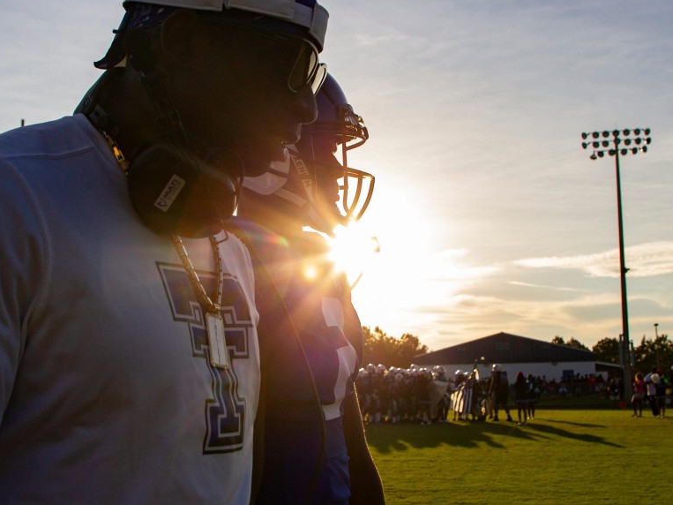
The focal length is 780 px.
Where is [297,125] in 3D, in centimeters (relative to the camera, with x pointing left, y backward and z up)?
(9, -185, 30)

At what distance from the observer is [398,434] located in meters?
23.2

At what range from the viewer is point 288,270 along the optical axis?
2953mm

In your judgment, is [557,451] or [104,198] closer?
[104,198]

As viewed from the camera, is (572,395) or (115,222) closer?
(115,222)

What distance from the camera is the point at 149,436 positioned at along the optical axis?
1.33m

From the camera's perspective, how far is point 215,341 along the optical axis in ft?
5.05

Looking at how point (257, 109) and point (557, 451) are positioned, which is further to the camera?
point (557, 451)

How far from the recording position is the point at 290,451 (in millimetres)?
2704

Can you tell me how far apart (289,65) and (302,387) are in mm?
1255

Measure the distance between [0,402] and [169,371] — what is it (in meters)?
0.29

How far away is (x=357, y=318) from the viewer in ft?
10.9

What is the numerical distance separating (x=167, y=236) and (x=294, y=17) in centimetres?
64

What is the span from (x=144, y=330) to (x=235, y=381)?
0.32m

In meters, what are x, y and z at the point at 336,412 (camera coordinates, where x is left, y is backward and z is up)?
(0.00, -2.96, -0.61)

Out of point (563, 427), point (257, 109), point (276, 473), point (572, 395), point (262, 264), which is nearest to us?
point (257, 109)

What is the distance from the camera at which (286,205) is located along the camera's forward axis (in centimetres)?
340

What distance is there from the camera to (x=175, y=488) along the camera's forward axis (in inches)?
54.1

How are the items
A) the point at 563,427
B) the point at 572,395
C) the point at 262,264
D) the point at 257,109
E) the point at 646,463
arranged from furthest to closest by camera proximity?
the point at 572,395 > the point at 563,427 > the point at 646,463 > the point at 262,264 > the point at 257,109

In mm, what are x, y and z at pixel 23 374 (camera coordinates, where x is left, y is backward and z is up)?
(495, -1229, -193)

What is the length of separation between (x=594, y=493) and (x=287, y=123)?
35.3 feet

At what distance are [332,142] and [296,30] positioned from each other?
219 centimetres

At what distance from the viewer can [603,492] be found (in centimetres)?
1123
